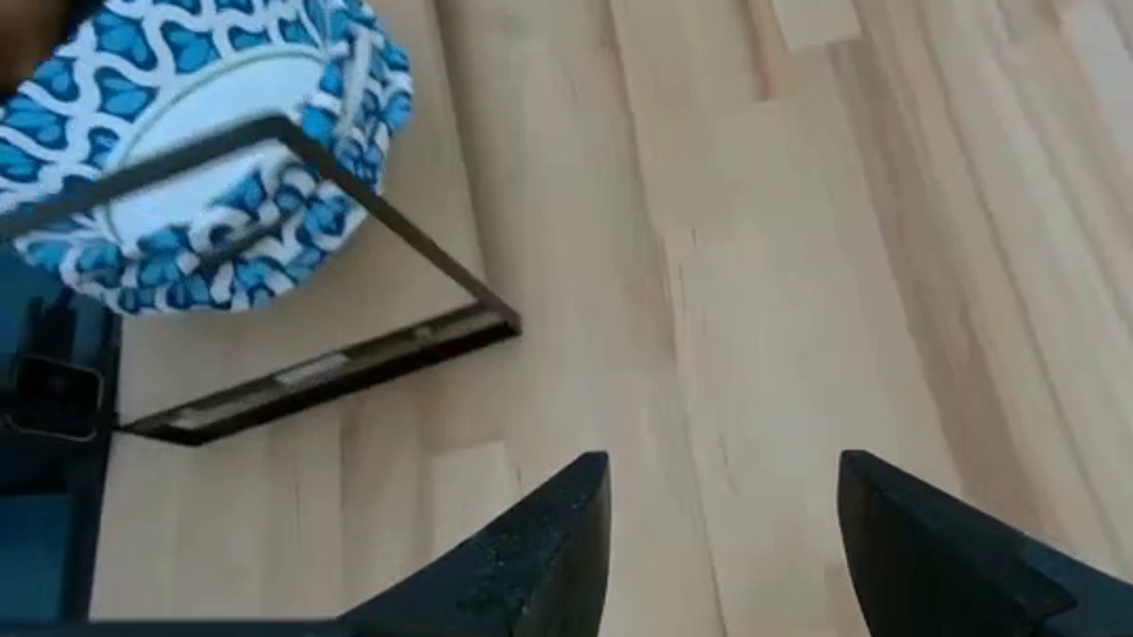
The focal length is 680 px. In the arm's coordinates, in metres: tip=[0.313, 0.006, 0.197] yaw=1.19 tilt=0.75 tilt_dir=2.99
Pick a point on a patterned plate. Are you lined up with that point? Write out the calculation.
Patterned plate: pixel (202, 51)
Going straight down, the gripper lands at: (790, 567)
Gap right in the image ≈ -0.280 m
Gap up in the image ≈ 0.254 m
Image right, in the arm's axes = (cos(yaw), sin(yaw)) = (cos(1.19), sin(1.19)) = (0.372, 0.928)
Image up, in the arm's axes = (-sin(yaw), cos(yaw)) = (-0.928, 0.372)
Move = gap right · image right + gap up · image up = -0.280 · (0.372, 0.928) + 0.254 · (-0.928, 0.372) = (-0.340, -0.165) m
Goal = tip + move = (0.313, 0.006) + (-0.340, -0.165) = (-0.027, -0.159) m
Length of the move = √((-0.340)² + (-0.165)²) = 0.378 m
Lined up (within 0.02 m)? 0.378 ≥ 0.02, so no
